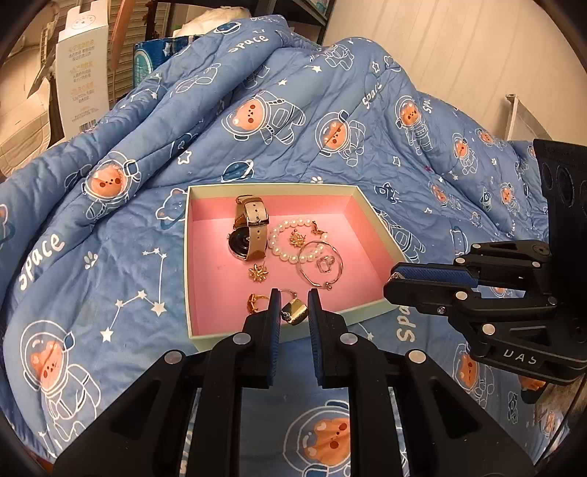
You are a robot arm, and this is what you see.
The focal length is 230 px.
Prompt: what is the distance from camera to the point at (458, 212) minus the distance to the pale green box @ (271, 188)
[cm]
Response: 18.9 cm

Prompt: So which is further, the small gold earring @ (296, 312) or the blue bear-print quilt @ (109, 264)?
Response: the blue bear-print quilt

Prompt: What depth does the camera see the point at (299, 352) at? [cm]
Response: 16.8 cm

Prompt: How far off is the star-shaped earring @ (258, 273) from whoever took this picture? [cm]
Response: 20.9 cm

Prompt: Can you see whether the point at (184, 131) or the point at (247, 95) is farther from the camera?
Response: the point at (247, 95)

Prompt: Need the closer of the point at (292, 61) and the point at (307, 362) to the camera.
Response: the point at (307, 362)

